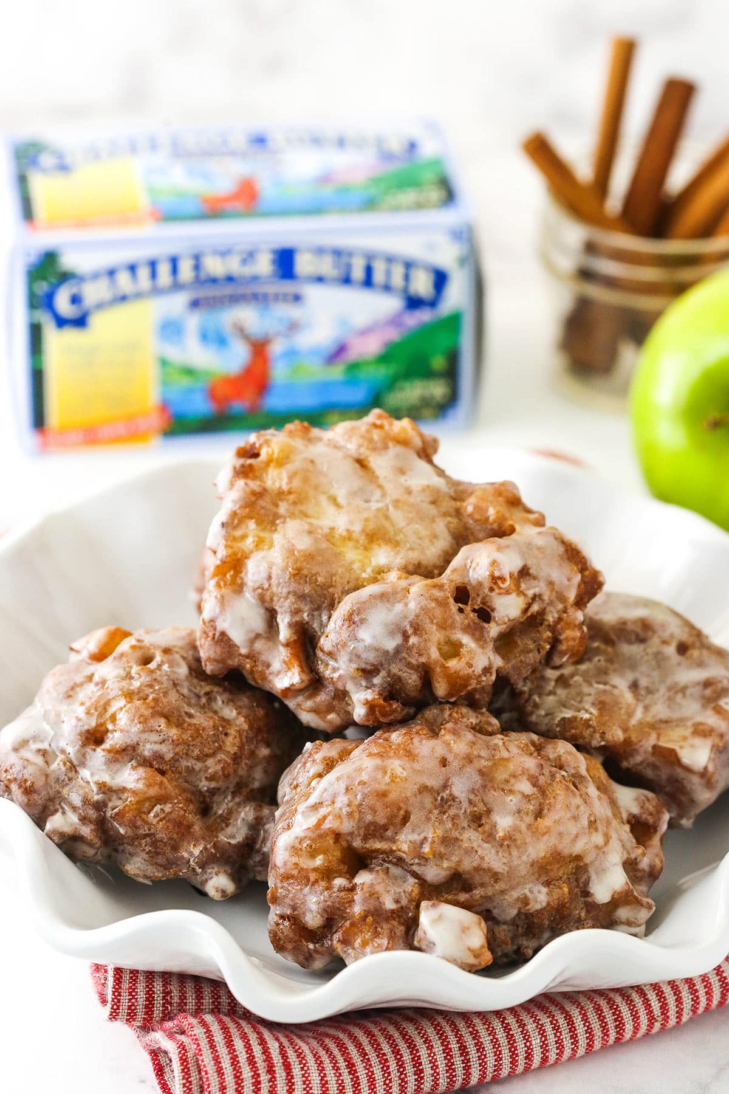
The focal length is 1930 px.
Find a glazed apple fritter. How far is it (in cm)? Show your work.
Location: (381, 575)
Endpoints: (208, 546), (582, 608)
Size in the image = √((582 − 208)² + (608 − 546)²) = 379 px
Actual size ≈ 7.3 cm
Distance from the camera = focal length × actual size / size in the image = 1930 × 7.3 / 379 = 37.2 cm
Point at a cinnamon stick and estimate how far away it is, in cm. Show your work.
Location: (612, 112)
Endpoints: (600, 196), (624, 38)
Size in the image = √((624 − 600)² + (196 − 38)²) = 160 px
Actual size ≈ 4.6 cm
Distance from the camera = focal length × actual size / size in the image = 1930 × 4.6 / 160 = 55.5 cm
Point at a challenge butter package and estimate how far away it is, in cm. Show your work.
Location: (237, 282)
Endpoints: (14, 292), (473, 273)
Size in the image = √((473 − 14)² + (292 − 273)²) = 459 px
Actual size ≈ 12.6 cm
Distance from the camera = focal length × actual size / size in the image = 1930 × 12.6 / 459 = 53.0 cm
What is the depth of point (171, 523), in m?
0.443
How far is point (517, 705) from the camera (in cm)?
37.7
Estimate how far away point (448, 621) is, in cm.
35.9
